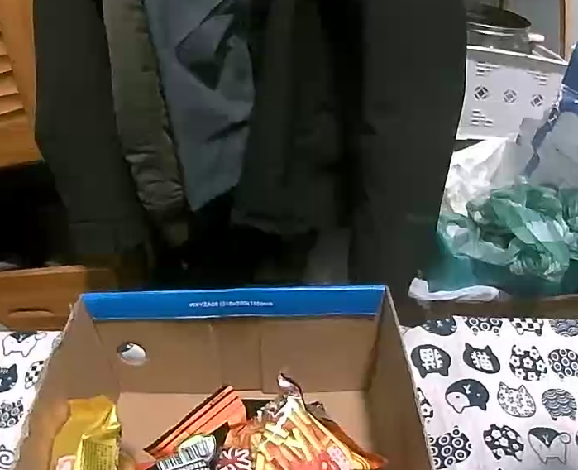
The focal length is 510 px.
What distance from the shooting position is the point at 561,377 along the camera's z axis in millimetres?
415

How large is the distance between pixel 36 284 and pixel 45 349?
0.432 m

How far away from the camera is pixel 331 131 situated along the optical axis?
26.37 inches

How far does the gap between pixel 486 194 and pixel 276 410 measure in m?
0.474

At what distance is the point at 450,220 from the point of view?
62.7cm

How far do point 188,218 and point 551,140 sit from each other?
51.1cm

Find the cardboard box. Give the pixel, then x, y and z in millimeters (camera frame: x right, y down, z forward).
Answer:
[234, 350], at (-41, 87, 377)

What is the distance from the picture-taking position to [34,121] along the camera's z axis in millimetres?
647

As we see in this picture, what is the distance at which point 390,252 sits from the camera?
553 millimetres

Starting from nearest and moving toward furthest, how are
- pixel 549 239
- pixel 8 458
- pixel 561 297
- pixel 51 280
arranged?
pixel 8 458, pixel 549 239, pixel 561 297, pixel 51 280

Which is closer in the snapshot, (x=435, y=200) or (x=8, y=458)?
(x=8, y=458)

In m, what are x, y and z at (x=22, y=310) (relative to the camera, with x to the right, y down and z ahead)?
(-0.490, 0.124, 0.839)

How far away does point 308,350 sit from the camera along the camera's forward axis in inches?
14.87

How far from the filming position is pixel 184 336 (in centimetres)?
36.9

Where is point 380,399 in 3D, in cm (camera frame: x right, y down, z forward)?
(6.9, 11.6, 35.2)

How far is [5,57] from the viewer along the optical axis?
0.595m

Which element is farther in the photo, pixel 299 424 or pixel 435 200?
pixel 435 200

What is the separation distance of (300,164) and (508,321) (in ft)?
1.106
